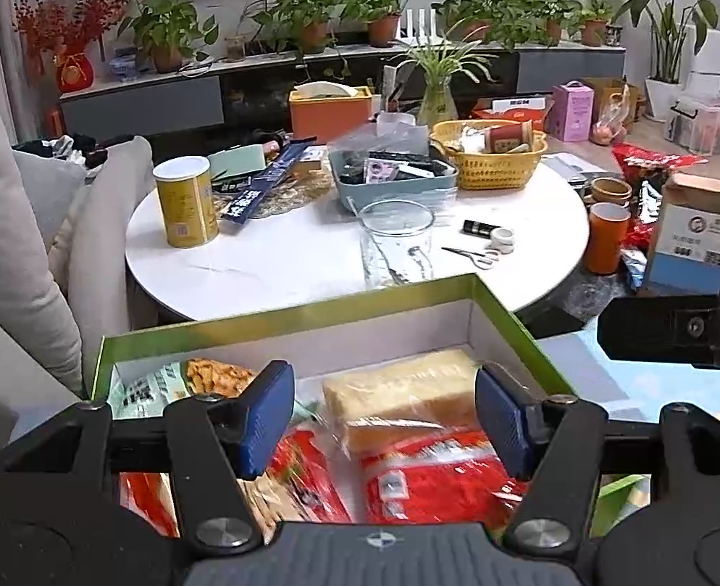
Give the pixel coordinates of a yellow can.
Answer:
(185, 212)

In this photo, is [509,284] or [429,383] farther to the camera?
[509,284]

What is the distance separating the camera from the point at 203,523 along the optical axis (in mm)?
65

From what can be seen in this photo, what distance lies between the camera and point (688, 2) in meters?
2.404

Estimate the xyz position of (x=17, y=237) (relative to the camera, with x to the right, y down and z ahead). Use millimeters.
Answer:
(-299, -42, 403)

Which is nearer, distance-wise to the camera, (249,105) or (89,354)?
(89,354)

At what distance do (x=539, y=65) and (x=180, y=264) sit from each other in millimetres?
2125

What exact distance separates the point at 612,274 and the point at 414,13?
1847mm

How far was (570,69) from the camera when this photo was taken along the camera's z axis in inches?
90.73

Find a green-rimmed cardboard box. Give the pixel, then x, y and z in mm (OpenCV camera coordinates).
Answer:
[308, 317], at (-36, 17, 373)

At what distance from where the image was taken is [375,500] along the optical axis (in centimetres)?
28.5

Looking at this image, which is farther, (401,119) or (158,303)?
(401,119)

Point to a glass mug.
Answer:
[396,244]

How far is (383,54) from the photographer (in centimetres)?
210.5

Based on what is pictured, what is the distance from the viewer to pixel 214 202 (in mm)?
831

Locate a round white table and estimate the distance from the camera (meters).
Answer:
(308, 255), 0.746 meters

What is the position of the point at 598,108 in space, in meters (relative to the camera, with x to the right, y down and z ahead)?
(1.112, -0.845, 2.252)

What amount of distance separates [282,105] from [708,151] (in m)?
1.985

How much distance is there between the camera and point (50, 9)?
5.567ft

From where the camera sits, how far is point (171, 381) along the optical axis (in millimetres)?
317

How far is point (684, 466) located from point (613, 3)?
2.994 metres
